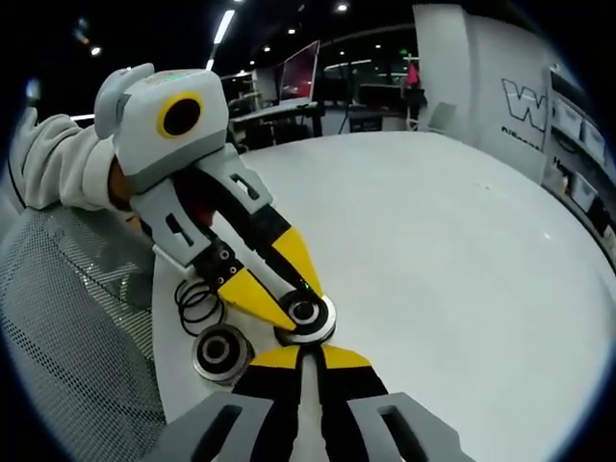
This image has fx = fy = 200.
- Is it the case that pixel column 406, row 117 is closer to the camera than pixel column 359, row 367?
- No.
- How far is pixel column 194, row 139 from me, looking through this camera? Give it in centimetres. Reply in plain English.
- Looks like 8.7 cm.
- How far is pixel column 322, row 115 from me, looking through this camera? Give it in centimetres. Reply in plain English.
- It's 66.4 cm away.
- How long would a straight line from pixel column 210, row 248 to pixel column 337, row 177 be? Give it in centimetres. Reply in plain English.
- 27.5 cm or so.
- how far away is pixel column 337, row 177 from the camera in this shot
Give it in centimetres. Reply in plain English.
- Roughly 32.8 cm from the viewpoint.
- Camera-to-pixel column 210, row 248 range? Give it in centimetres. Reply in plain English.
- Around 9.9 cm.
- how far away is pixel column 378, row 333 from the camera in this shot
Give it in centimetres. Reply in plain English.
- It's about 12.8 cm away.
